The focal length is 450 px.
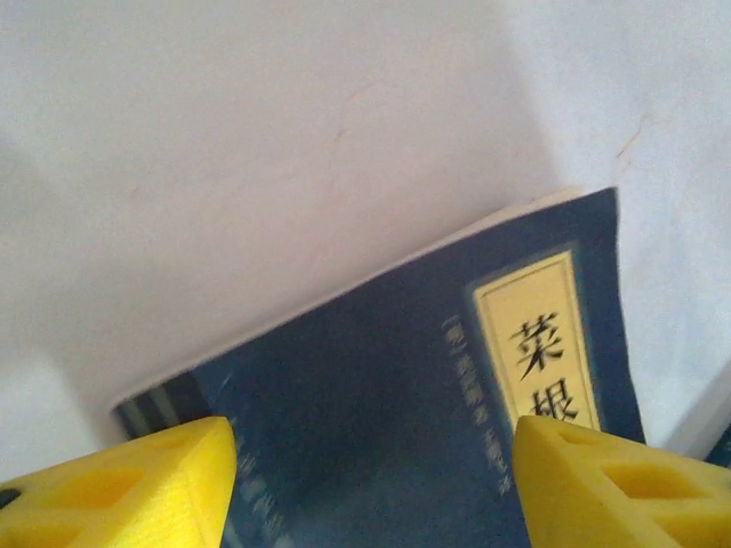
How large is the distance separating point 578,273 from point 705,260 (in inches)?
5.20

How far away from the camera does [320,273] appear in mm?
119

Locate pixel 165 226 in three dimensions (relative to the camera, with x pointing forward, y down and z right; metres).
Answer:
(0.102, -0.011, -0.046)

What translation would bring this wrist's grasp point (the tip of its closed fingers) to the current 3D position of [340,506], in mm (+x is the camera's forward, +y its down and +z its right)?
(9, 19, -7)

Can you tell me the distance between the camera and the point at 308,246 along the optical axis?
118mm

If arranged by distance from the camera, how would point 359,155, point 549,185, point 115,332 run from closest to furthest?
1. point 115,332
2. point 359,155
3. point 549,185

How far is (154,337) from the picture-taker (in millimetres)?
99

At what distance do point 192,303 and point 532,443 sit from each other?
0.078m

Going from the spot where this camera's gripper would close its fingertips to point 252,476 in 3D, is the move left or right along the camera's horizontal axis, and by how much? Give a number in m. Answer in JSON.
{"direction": "left", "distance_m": 0.026}

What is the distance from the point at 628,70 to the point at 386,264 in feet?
0.505

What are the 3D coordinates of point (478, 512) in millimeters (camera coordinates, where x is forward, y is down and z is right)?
(119, 63, 30)

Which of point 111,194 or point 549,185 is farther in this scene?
point 549,185

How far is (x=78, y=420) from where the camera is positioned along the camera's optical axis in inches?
3.58

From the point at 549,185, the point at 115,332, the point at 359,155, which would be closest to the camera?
the point at 115,332

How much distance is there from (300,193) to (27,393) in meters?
0.073

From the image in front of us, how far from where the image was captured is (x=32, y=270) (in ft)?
0.293

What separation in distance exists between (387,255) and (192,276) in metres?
0.053

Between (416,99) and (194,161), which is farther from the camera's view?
(416,99)

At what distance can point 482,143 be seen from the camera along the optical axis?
5.90 inches

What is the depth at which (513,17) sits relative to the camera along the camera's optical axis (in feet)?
0.531

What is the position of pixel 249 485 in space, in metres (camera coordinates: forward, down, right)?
(0.094, 0.045, -0.025)

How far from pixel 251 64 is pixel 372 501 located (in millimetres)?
112

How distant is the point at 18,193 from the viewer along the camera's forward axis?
0.089 m

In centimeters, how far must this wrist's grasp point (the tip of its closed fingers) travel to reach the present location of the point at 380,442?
1.4

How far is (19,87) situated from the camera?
0.091 metres

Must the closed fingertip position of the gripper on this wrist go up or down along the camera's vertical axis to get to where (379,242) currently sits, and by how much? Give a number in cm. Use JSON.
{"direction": "up", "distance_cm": 4.4}

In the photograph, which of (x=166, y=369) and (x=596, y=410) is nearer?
(x=166, y=369)
